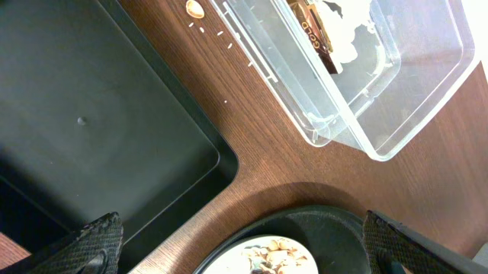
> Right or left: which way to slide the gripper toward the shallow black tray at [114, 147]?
My answer: left.
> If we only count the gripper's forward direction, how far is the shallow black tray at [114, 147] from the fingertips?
14.8cm ahead.
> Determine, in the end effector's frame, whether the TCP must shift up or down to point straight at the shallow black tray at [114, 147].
Move down.
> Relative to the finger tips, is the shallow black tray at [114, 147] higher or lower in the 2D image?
The shallow black tray at [114, 147] is higher in the 2D image.
